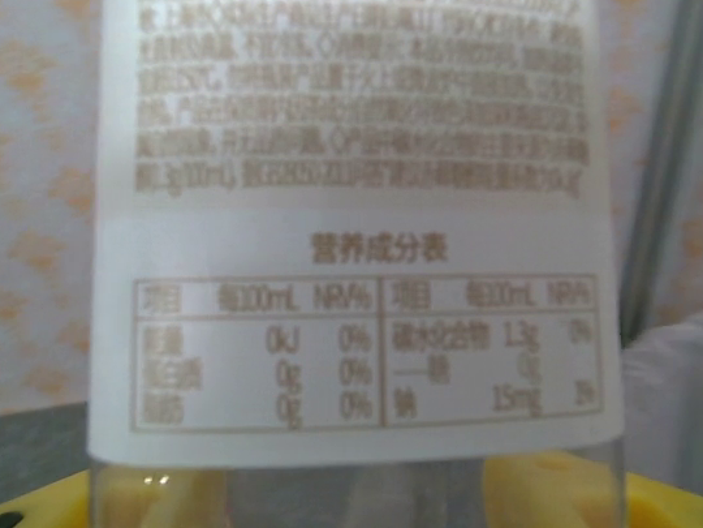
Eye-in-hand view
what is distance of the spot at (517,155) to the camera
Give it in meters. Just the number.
0.064
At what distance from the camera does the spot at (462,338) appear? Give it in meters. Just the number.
0.061
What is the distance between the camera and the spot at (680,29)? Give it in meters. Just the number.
0.476
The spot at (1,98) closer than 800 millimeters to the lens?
Yes.
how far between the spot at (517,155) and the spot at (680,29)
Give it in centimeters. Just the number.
54.8
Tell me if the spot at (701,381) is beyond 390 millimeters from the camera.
No.
